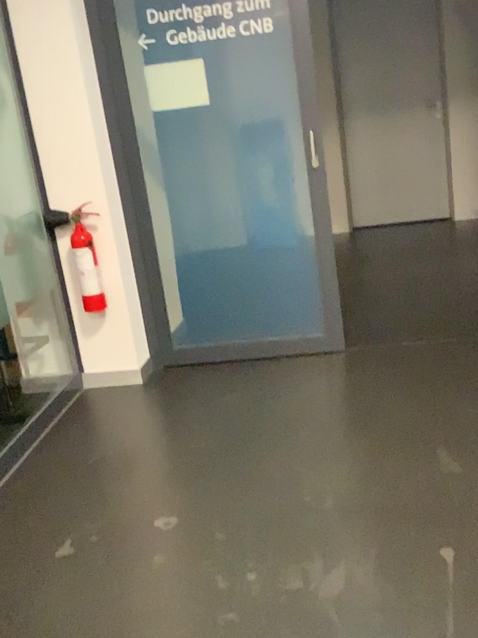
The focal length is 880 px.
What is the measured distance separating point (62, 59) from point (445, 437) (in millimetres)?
2408

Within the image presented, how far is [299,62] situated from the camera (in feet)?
13.6

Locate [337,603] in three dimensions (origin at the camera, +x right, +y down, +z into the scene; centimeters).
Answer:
(28, 80, 245)

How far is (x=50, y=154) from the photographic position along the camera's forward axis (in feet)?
13.9

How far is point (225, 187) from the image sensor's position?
4367mm

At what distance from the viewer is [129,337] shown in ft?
14.8

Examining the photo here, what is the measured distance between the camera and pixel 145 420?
156 inches

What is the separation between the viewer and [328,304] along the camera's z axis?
4.49m

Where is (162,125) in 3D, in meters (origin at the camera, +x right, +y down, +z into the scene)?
(-0.37, -0.95, 4.35)

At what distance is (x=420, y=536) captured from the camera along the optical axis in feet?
8.91

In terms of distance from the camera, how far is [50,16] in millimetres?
4041

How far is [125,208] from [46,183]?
40 cm

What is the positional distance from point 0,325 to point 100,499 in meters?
1.59

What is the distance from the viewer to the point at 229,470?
11.1 ft

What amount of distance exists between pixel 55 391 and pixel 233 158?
56.8 inches

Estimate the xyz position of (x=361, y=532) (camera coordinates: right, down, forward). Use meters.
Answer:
(0.39, 0.68, 2.80)

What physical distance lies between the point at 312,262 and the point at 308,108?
2.46 feet
